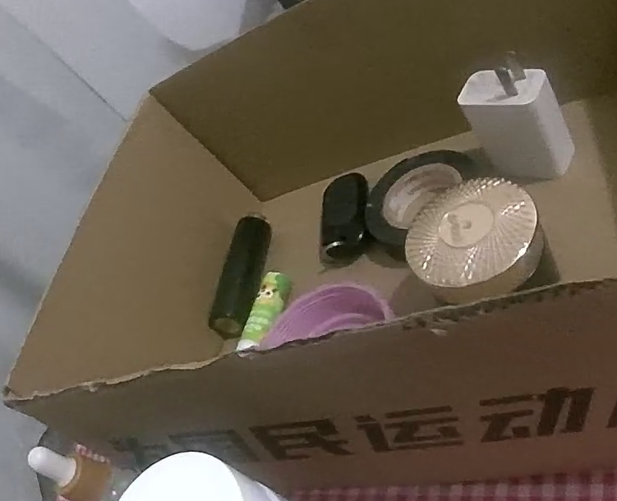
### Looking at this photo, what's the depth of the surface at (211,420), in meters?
0.194 m.

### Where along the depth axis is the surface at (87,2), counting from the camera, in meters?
1.244 m.

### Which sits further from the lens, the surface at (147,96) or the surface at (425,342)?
The surface at (147,96).

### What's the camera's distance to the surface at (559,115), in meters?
0.270 m.

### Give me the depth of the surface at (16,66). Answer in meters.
1.190 m.

